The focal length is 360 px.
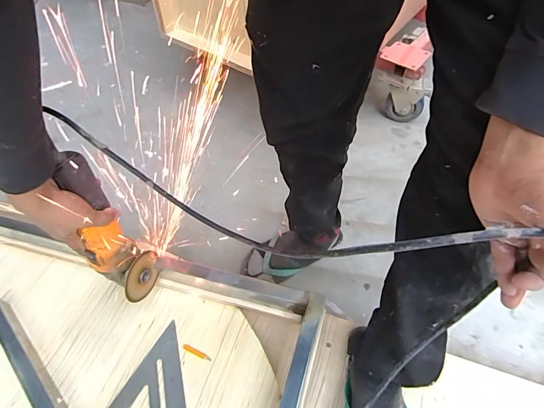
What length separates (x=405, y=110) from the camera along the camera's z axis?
46.01 inches

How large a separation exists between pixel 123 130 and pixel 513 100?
1.209 m

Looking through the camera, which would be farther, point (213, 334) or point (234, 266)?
point (234, 266)

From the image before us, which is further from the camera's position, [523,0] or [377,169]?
[377,169]

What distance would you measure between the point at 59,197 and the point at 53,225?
0.123 ft

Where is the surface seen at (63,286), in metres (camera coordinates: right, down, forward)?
(-0.415, 0.164, 0.713)

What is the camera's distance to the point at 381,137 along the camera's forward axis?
1.160 m

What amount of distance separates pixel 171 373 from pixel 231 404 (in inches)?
4.46

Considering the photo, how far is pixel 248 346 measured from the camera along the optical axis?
1.970 feet

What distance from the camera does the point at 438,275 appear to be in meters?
0.434

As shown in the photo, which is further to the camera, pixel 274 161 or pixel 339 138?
pixel 274 161

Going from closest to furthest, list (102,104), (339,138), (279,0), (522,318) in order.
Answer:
(279,0), (339,138), (522,318), (102,104)

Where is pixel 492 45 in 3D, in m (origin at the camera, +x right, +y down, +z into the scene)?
(0.188, -0.135, 0.304)

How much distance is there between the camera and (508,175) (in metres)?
0.274

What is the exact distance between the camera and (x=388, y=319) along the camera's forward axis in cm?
49.3

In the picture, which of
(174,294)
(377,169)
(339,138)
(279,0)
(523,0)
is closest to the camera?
(523,0)

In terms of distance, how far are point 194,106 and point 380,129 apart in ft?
2.342

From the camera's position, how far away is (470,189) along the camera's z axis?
321 millimetres

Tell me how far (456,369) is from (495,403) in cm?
7.4

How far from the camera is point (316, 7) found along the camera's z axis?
409 millimetres

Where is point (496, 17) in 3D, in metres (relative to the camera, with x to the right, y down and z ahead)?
(0.189, -0.156, 0.300)

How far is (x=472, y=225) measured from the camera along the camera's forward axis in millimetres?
348

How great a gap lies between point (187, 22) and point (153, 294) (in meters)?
0.778
